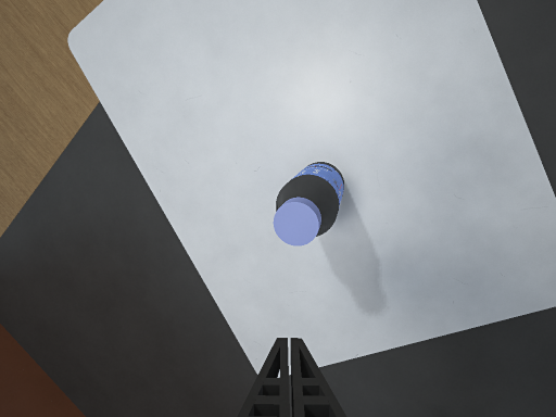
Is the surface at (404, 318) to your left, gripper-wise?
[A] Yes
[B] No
B
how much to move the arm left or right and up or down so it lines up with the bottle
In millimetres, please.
13 mm right, then 17 mm up
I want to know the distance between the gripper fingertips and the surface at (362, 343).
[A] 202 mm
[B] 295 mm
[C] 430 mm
B
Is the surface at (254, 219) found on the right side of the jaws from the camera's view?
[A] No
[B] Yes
A
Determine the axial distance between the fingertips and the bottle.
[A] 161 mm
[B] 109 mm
B
